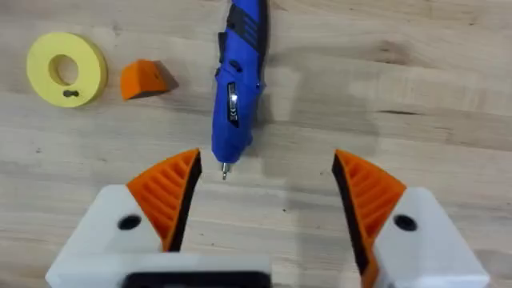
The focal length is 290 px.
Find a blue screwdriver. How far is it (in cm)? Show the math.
Position in the image: (244, 37)
Opposite edges: (216, 87), (262, 91)
Span in pixels = sqrt((262 - 216)^2 + (91 - 87)^2) = 46 px
Physical span: about 5.2 cm
Distance = focal length * physical span / span in pixels = 290 * 5.2 / 46 = 32.8 cm
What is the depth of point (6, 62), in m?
0.36
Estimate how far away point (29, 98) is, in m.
0.37
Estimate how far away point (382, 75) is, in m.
0.36
